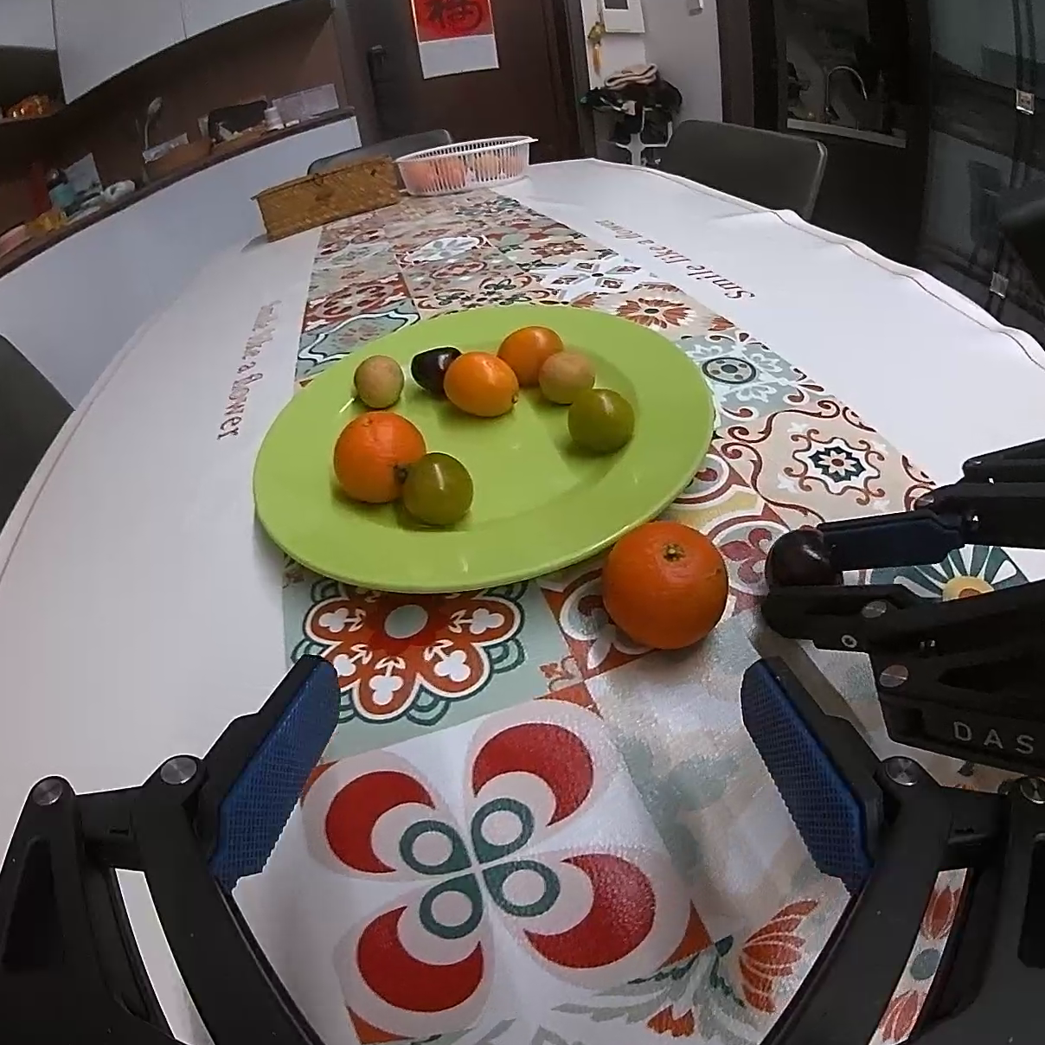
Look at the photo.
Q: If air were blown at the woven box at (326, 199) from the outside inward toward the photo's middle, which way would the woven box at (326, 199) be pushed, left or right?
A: right
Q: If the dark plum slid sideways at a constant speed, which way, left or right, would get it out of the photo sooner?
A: right
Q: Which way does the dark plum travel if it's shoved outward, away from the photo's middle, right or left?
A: right
